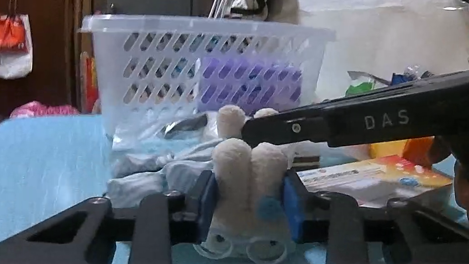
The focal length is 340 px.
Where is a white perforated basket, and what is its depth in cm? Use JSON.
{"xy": [160, 68], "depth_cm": 32.9}
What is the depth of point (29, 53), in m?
1.995
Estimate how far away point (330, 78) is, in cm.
134.4
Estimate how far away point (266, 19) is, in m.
1.749
